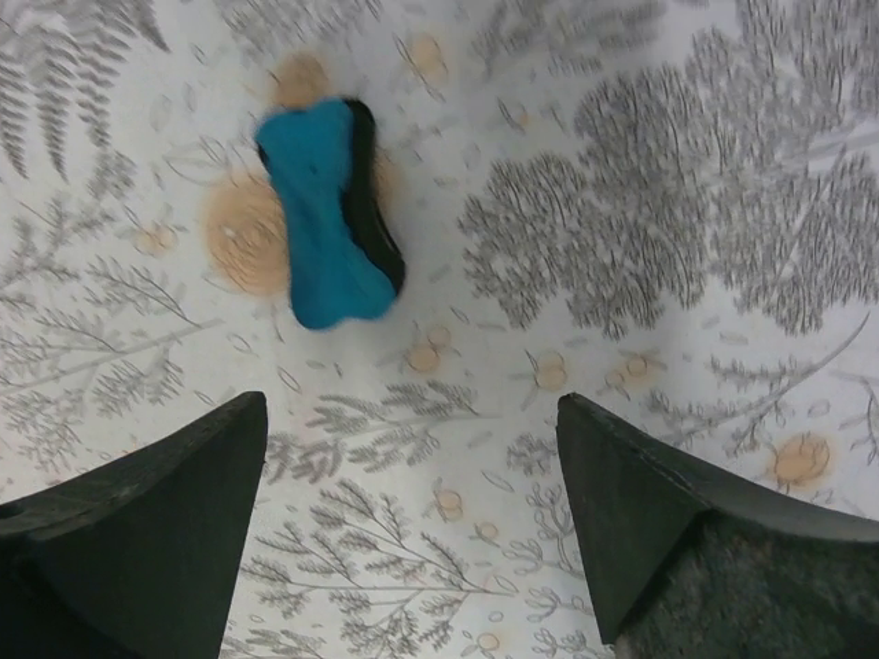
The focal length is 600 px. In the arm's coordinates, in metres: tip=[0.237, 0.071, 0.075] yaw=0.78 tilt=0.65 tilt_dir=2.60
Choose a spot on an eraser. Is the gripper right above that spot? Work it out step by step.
Eraser: pixel (331, 209)
Where the gripper would land: (451, 333)
Error right in the image ≈ -0.037 m
Error up in the image ≈ 0.046 m
Image right, in the arm's axes = (cos(yaw), sin(yaw)) = (cos(0.78), sin(0.78)) = (0.711, 0.703)
Image up, in the arm's axes = (-sin(yaw), cos(yaw)) = (-0.703, 0.711)
Move = error right × image right + error up × image up = -0.037 × (0.711, 0.703) + 0.046 × (-0.703, 0.711) = (-0.059, 0.007) m
Target = tip + move = (0.237, 0.071) + (-0.059, 0.007) = (0.178, 0.078) m
Length of the move = √((-0.059)² + 0.007²) = 0.059 m
Lined up (within 0.02 m)? 0.059 ≥ 0.02, so no
